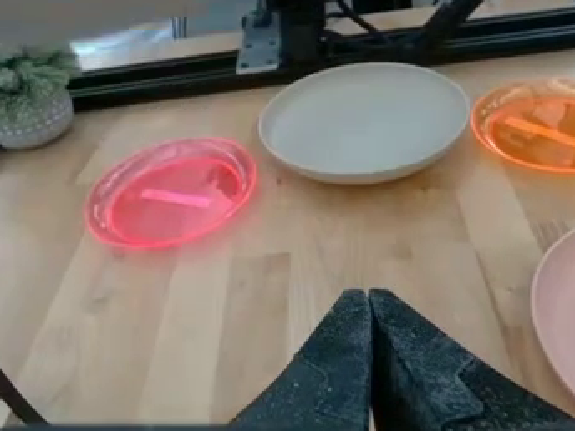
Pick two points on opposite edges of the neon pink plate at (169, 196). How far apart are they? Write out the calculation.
Physical size ≈ 15.5 cm
Edge pixels: (87, 221), (254, 166)
Apparent size = √((254 − 87)² + (221 − 166)²) = 176 px
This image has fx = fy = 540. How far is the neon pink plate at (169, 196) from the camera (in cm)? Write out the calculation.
Depth = focal length × physical size / apparent size = 540 × 15.5 / 176 = 47.6 cm
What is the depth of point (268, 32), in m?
0.69
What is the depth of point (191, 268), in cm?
42.2
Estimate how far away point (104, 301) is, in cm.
40.8
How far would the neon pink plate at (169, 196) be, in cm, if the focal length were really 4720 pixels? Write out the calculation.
Depth = focal length × physical size / apparent size = 4720 × 15.5 / 176 = 415.7 cm
